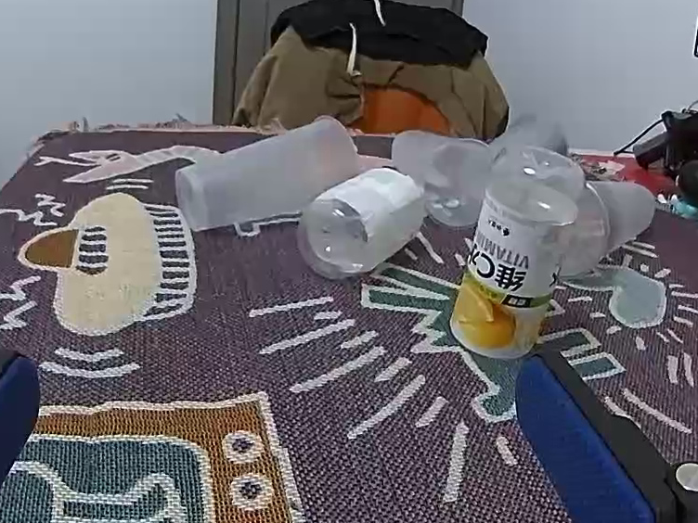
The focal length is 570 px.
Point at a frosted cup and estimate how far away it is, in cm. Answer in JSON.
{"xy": [271, 176], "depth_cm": 49.8}
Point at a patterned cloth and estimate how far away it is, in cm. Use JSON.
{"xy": [271, 503], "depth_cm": 23.7}
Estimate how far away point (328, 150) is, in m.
0.514
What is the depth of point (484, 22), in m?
1.853
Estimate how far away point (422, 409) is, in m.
0.304
